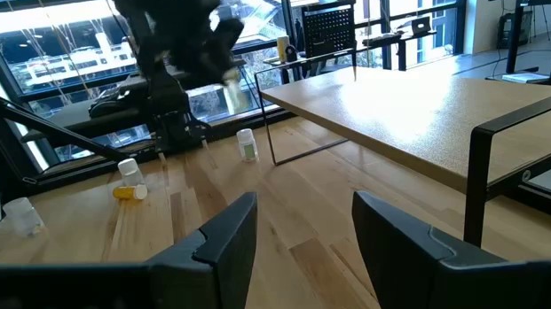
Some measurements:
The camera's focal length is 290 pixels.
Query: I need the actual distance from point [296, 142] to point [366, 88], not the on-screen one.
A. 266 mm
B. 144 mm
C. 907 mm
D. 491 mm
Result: A
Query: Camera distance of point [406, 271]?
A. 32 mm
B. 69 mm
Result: B
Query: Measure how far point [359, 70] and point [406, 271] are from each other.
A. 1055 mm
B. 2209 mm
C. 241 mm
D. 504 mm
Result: D
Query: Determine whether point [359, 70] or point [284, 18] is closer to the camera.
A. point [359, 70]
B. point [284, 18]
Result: A
